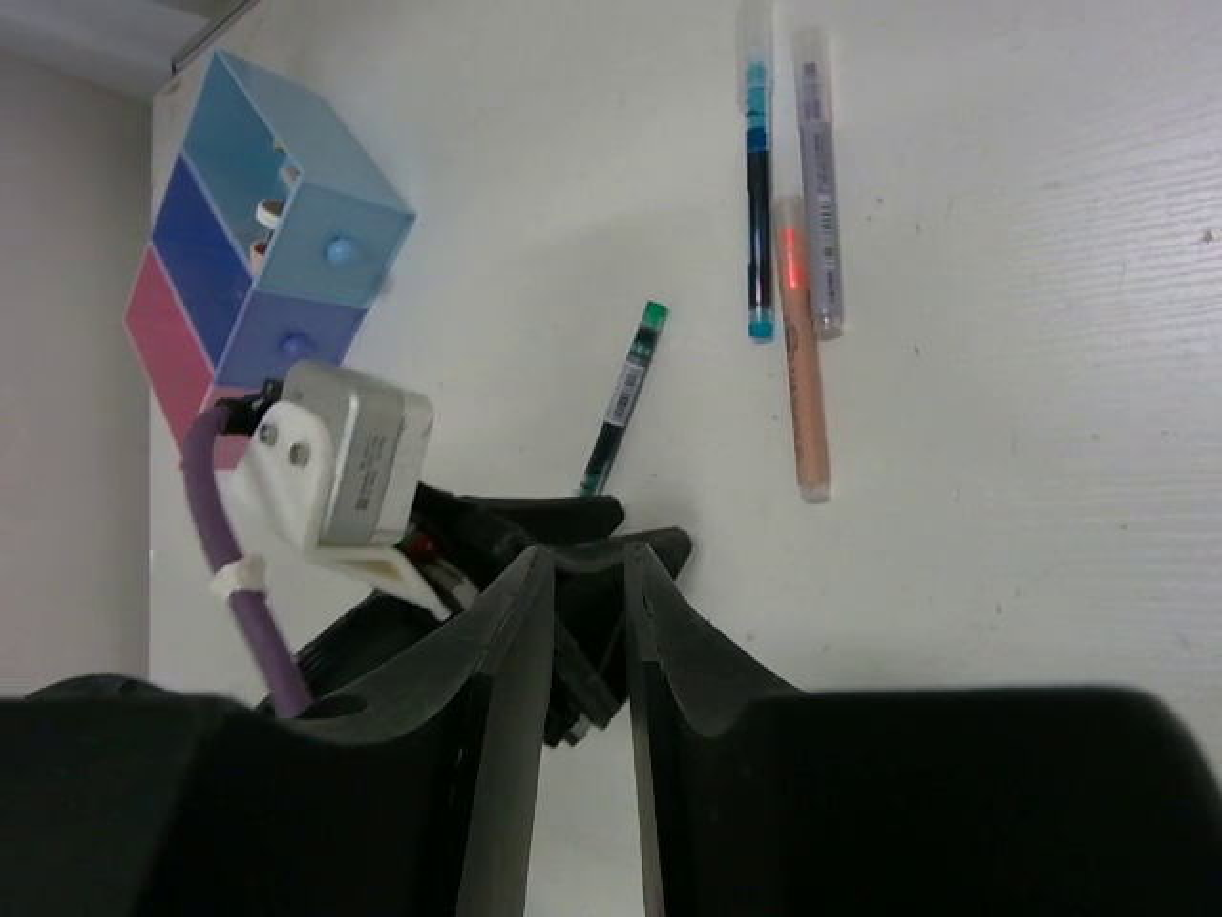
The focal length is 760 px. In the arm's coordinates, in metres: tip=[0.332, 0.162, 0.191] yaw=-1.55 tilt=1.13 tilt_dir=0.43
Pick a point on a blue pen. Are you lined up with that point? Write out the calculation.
Blue pen: pixel (757, 211)
Where the gripper would land, going straight down: (891, 550)
Gap right in the image ≈ -0.042 m
Gap up in the image ≈ 0.135 m
Image right, in the arm's axes = (cos(yaw), sin(yaw)) = (cos(-1.55), sin(-1.55)) = (0.021, -1.000)
Image up, in the arm's axes = (-sin(yaw), cos(yaw)) = (1.000, 0.021)
Move = gap right × image right + gap up × image up = -0.042 × (0.021, -1.000) + 0.135 × (1.000, 0.021) = (0.134, 0.045) m
Target = tip + move = (0.332, 0.162) + (0.134, 0.045) = (0.466, 0.207) m
Length of the move = √(0.134² + 0.045²) = 0.141 m
Lined up (within 0.02 m)? 0.141 ≥ 0.02, so no
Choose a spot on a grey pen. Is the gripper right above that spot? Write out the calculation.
Grey pen: pixel (808, 42)
Where the gripper would land, going straight down: (891, 550)
Gap right in the image ≈ -0.019 m
Gap up in the image ≈ 0.198 m
Image right, in the arm's axes = (cos(yaw), sin(yaw)) = (cos(-1.55), sin(-1.55)) = (0.021, -1.000)
Image up, in the arm's axes = (-sin(yaw), cos(yaw)) = (1.000, 0.021)
Move = gap right × image right + gap up × image up = -0.019 × (0.021, -1.000) + 0.198 × (1.000, 0.021) = (0.198, 0.023) m
Target = tip + move = (0.332, 0.162) + (0.198, 0.023) = (0.530, 0.185) m
Length of the move = √(0.198² + 0.023²) = 0.199 m
Lined up (within 0.02 m)? 0.199 ≥ 0.02, so no
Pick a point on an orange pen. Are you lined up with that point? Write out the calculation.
Orange pen: pixel (791, 237)
Where the gripper would land, going straight down: (891, 550)
Gap right in the image ≈ -0.028 m
Gap up in the image ≈ 0.121 m
Image right, in the arm's axes = (cos(yaw), sin(yaw)) = (cos(-1.55), sin(-1.55)) = (0.021, -1.000)
Image up, in the arm's axes = (-sin(yaw), cos(yaw)) = (1.000, 0.021)
Move = gap right × image right + gap up × image up = -0.028 × (0.021, -1.000) + 0.121 × (1.000, 0.021) = (0.120, 0.031) m
Target = tip + move = (0.332, 0.162) + (0.120, 0.031) = (0.452, 0.193) m
Length of the move = √(0.120² + 0.031²) = 0.124 m
Lined up (within 0.02 m)? 0.124 ≥ 0.02, so no
